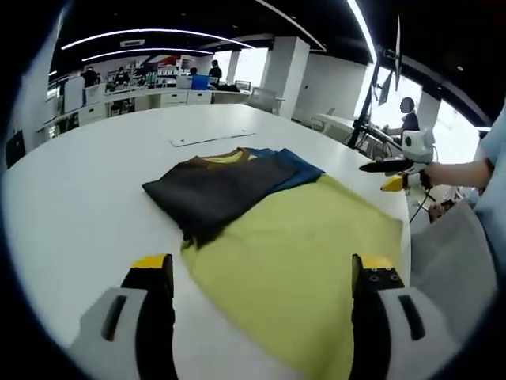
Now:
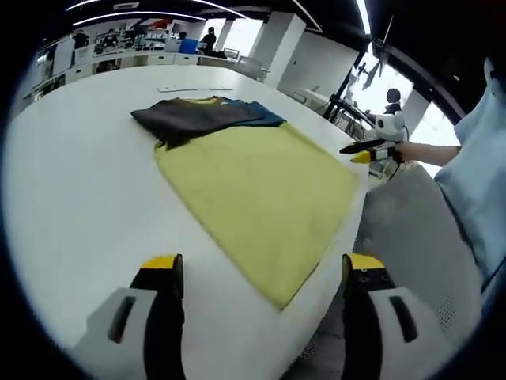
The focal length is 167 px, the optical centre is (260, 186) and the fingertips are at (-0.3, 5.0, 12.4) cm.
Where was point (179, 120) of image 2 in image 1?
[204, 200]
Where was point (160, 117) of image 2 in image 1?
[181, 197]
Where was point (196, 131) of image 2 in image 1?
[228, 218]
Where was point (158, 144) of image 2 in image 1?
[185, 244]
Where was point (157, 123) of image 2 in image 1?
[177, 208]
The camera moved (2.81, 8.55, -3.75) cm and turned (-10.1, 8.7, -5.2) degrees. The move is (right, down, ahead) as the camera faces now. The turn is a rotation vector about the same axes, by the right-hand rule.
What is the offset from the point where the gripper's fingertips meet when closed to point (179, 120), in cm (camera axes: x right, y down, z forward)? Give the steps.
Match in image 1: (204, 200)
Lens distortion: too large to triangulate
Depth: about 24.9 cm
Right of the camera: about -14.0 cm
Down from the camera: about -11.3 cm
From the fingertips = (right, down, depth) - fingertips = (-14.0, -11.3, 24.9) - (-0.3, 5.0, 12.4) = (-13.7, -16.3, 12.5) cm
Between the fingers? no
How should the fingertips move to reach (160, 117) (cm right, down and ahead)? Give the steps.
Match in image 1: (181, 197)
Lens distortion: too large to triangulate
Depth: about 23.9 cm
Right of the camera: about -17.7 cm
Down from the camera: about -12.1 cm
From the fingertips = (right, down, depth) - fingertips = (-17.7, -12.1, 23.9) - (-0.3, 5.0, 12.4) = (-17.4, -17.1, 11.5) cm
Between the fingers? no
